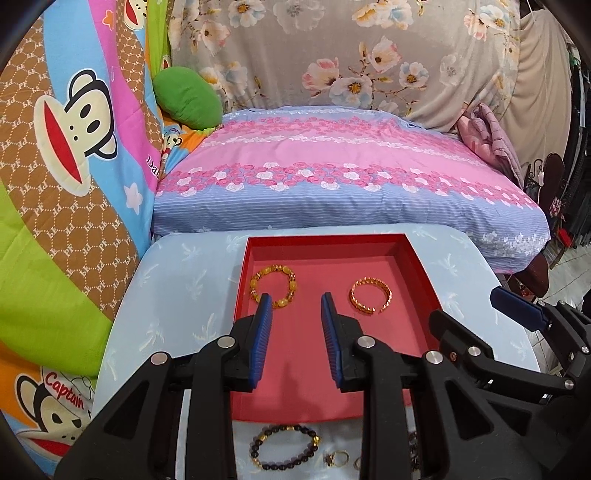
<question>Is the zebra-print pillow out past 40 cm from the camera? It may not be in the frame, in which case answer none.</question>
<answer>none</answer>
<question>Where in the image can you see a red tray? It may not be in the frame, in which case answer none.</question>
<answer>417,270</answer>
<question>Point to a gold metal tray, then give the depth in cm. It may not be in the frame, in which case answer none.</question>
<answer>none</answer>
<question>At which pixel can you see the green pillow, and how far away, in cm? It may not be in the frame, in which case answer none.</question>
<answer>186,98, 62.9 cm</answer>
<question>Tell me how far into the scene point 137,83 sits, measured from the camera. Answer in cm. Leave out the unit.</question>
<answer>35.4</answer>
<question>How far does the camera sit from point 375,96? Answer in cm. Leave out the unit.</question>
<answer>93.4</answer>
